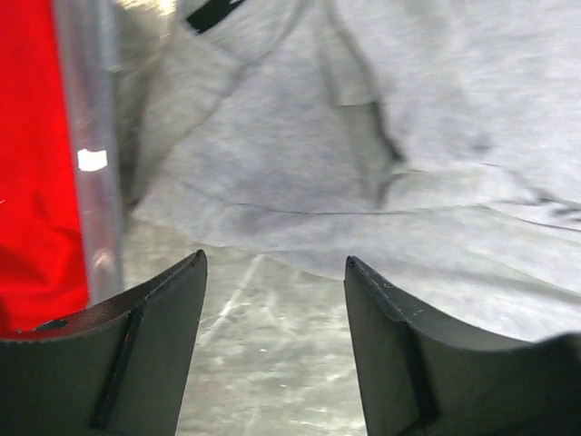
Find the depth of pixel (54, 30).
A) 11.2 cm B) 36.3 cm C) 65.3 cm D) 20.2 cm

A

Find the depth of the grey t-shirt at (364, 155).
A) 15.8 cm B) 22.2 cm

B

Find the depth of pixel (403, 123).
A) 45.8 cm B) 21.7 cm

B

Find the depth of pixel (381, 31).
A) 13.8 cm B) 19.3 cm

B

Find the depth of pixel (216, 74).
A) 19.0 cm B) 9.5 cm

A

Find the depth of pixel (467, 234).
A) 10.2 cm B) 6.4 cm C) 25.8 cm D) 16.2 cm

C

